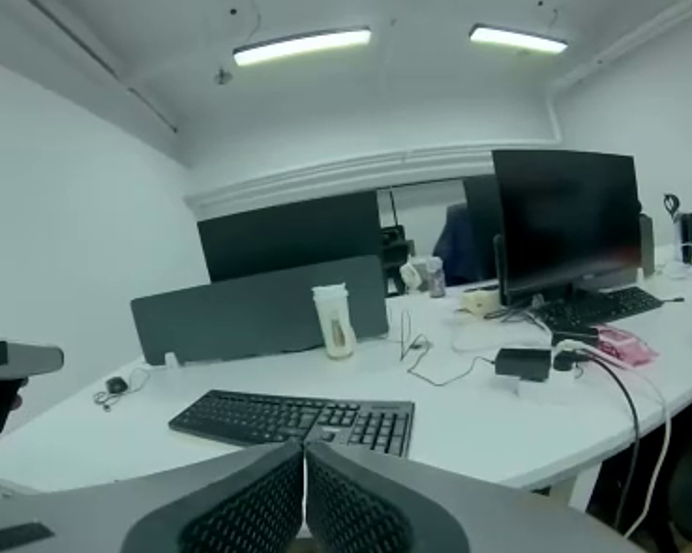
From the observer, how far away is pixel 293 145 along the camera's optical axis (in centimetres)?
347.0

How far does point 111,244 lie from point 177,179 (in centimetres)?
167.2

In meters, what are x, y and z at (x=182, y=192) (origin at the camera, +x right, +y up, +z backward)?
(-1.998, 1.086, -3.132)

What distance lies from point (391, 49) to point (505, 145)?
1.965m

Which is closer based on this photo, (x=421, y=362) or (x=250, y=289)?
(x=421, y=362)

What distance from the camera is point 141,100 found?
243.4cm

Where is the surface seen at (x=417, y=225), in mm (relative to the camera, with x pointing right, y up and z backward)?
(1059, 754, -4183)

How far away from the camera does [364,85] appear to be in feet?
11.267

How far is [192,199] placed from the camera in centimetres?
331.3

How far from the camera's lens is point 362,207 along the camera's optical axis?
0.955 m

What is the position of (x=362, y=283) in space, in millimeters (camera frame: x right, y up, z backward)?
(49, -22, -825)

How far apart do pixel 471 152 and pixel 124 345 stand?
439.0 centimetres

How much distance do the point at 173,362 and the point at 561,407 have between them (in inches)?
39.51

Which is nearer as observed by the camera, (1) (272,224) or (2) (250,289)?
(2) (250,289)

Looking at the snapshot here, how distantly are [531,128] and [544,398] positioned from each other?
4.698 meters

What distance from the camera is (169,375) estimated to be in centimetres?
74.1

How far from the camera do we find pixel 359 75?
3.345 meters

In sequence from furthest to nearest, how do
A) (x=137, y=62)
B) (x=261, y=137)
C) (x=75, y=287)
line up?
(x=261, y=137), (x=137, y=62), (x=75, y=287)

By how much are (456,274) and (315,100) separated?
3123 mm

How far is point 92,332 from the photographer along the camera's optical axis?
1353 millimetres

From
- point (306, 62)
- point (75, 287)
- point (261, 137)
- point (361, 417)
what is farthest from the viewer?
point (261, 137)

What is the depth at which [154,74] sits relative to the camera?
2271mm

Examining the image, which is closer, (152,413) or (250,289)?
(152,413)
